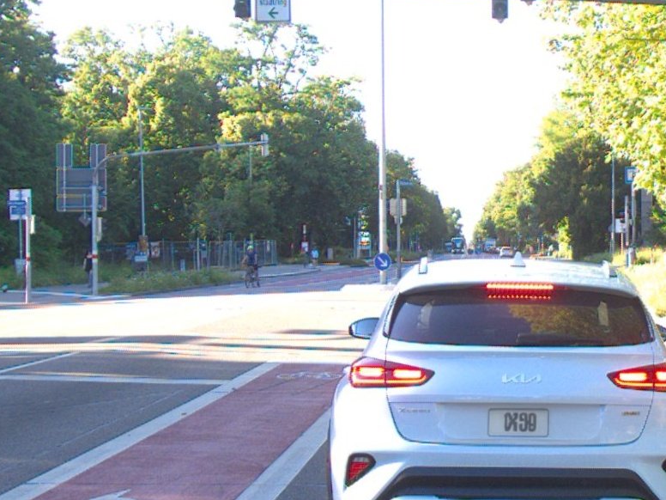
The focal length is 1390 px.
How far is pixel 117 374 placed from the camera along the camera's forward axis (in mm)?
17659

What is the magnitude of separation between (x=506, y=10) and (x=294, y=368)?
7.30 metres

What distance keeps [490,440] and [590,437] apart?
17.3 inches

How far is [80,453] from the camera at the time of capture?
11.0 meters

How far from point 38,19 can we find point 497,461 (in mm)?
78924

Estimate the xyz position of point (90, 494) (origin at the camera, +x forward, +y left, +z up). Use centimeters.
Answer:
(914, 152, -148)

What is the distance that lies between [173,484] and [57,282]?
2233 inches

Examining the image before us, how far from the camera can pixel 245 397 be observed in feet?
48.9

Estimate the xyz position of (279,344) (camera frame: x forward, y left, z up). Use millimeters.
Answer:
(22753, 850, -1444)

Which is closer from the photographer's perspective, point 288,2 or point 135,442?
point 135,442

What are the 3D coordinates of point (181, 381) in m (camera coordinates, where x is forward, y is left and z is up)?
(16.55, 1.74, -1.46)

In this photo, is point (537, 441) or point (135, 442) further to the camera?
point (135, 442)

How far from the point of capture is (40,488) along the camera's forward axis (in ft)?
30.9

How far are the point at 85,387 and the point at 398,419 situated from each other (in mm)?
10235

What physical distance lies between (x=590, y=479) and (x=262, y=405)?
8.50 meters

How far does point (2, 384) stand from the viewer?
16449mm

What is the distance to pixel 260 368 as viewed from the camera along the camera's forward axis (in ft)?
60.2

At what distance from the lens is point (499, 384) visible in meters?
6.05

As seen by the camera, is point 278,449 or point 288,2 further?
point 288,2

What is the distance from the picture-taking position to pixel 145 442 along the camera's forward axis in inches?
455

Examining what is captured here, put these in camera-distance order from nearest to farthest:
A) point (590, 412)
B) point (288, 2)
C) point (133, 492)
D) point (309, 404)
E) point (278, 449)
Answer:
point (590, 412), point (133, 492), point (278, 449), point (309, 404), point (288, 2)

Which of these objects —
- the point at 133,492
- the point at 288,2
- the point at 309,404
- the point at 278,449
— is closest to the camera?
the point at 133,492

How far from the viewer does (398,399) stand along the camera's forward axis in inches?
242
